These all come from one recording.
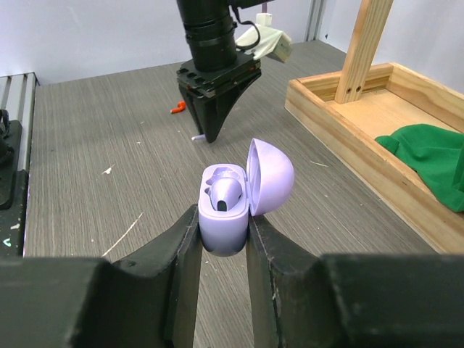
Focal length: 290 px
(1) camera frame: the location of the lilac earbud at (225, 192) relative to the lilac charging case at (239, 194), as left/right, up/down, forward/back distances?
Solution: Left by 0.6 cm, up by 0.1 cm, back by 0.5 cm
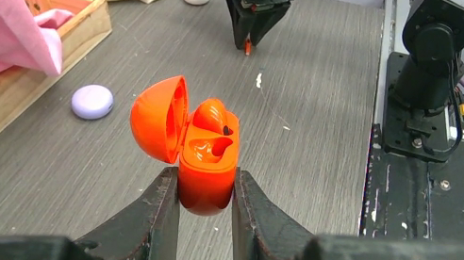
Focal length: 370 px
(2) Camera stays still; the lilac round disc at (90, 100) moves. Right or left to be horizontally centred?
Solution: Right
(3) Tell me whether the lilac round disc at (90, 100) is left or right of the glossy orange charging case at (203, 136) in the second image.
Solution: Left
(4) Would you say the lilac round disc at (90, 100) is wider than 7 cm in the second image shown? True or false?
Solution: False
